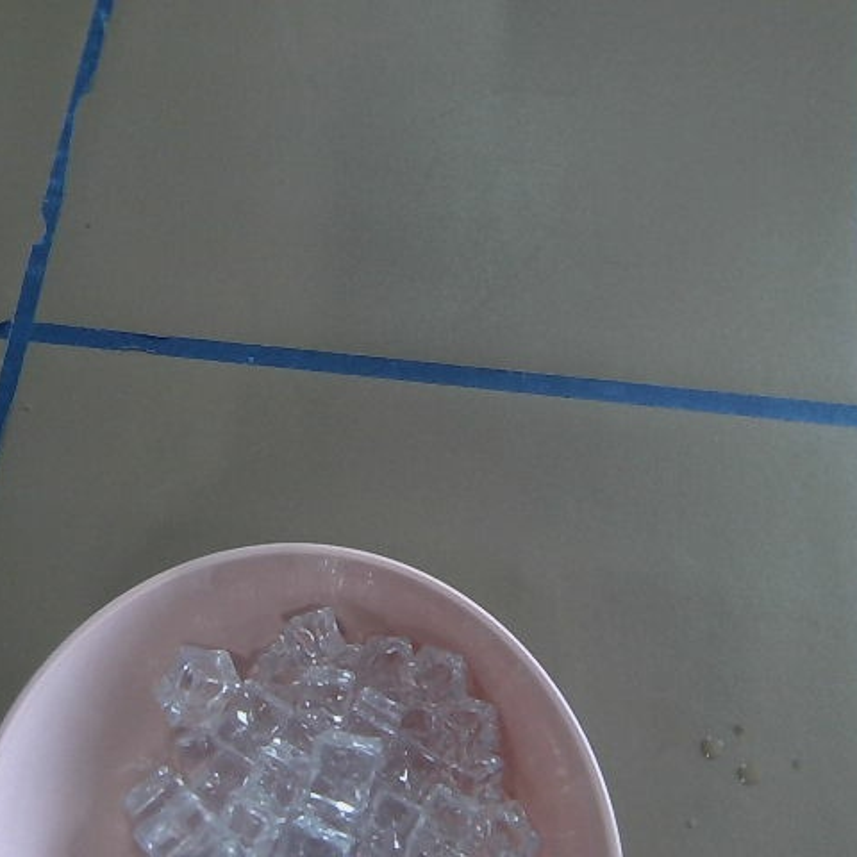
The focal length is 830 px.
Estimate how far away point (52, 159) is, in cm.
42.1
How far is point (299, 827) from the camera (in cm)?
29.5
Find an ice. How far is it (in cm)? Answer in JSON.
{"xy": [200, 679], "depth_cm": 32.2}
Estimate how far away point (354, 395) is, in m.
0.384
